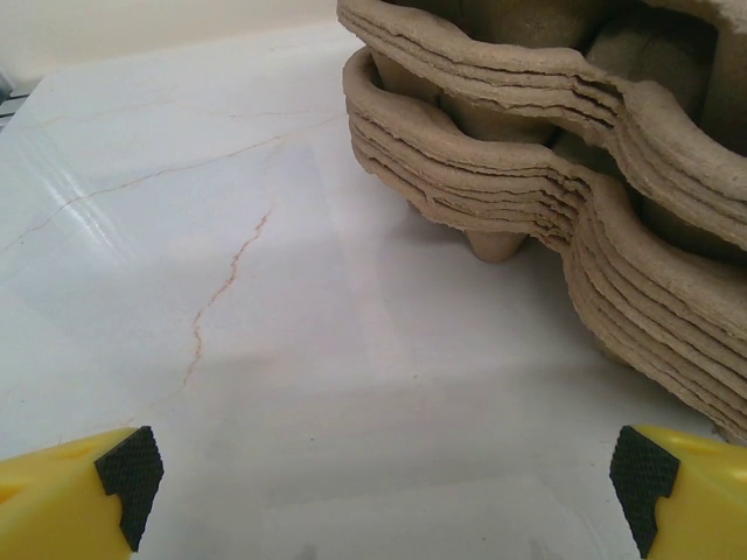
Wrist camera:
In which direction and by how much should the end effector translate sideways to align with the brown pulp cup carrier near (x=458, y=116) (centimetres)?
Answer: Estimate: 2.3 cm right.
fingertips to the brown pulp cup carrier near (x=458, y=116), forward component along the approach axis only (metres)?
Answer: 0.075 m or so.
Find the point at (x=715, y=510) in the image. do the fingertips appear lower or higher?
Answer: The fingertips are higher in the image.
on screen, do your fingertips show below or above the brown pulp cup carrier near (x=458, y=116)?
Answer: The fingertips appear below the brown pulp cup carrier near (x=458, y=116) in the picture.
